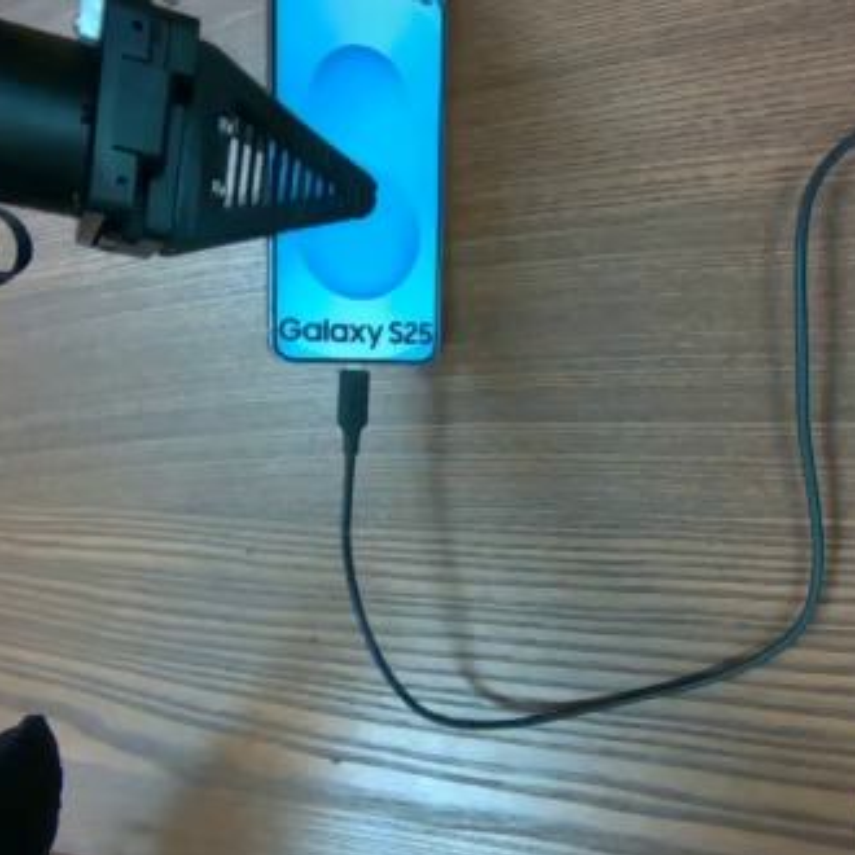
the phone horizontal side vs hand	left
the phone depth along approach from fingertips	27.4 centimetres
